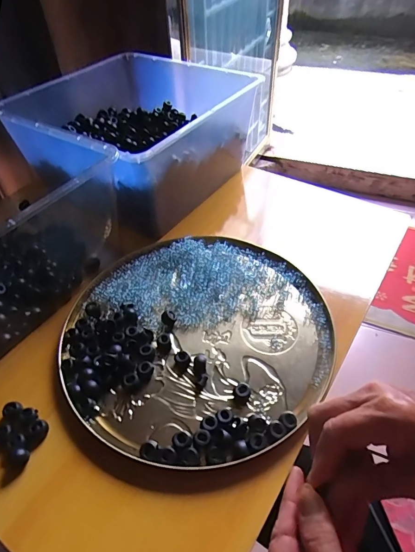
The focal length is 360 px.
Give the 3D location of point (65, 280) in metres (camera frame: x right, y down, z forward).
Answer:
(-0.180, 0.007, 0.457)

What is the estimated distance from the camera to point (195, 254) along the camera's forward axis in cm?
47.3

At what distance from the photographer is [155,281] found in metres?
0.452

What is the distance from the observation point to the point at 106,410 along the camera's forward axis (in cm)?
34.8

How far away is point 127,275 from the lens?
0.460 metres

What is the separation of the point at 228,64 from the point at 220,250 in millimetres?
806

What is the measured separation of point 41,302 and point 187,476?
10.24 inches

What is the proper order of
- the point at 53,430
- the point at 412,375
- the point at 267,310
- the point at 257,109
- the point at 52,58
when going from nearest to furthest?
the point at 53,430
the point at 267,310
the point at 52,58
the point at 412,375
the point at 257,109

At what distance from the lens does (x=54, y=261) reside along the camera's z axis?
47.4 centimetres

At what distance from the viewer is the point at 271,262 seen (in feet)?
1.544

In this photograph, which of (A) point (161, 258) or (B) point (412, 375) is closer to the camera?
(A) point (161, 258)

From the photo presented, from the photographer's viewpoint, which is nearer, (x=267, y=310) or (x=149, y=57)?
(x=267, y=310)

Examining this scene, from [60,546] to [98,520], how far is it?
1.19 inches

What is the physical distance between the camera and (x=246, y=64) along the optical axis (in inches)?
43.33

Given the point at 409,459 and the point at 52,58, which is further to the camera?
the point at 52,58

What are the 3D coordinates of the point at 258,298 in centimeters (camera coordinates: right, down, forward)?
(6.2, 2.8, 43.2)

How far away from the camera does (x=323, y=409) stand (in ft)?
0.846

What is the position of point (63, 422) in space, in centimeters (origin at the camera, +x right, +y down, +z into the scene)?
(-13.8, 14.0, 33.8)

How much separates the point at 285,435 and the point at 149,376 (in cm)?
14.8

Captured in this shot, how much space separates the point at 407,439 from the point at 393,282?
3.273 feet

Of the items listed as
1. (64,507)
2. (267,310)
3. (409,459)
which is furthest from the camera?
(267,310)

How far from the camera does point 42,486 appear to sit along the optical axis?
303 mm

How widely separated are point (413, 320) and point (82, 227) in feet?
3.056
